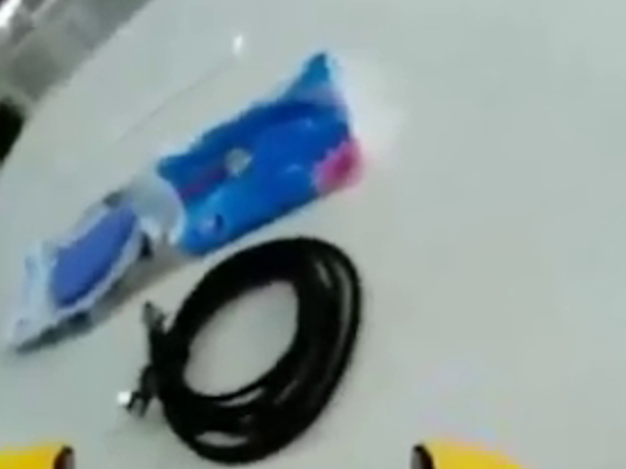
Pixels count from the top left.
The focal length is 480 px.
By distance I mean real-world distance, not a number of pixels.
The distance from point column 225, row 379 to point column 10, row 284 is 15.7 in.
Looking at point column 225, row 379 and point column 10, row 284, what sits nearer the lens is point column 225, row 379.
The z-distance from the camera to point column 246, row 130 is 11.1 in.
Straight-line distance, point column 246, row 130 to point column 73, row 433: 8.6 in.
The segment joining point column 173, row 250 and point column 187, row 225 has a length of 1.1 in.
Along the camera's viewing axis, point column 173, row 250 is 11.8 in out.
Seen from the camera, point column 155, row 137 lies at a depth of 16.9 in.
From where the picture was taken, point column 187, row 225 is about 11.2 in away.
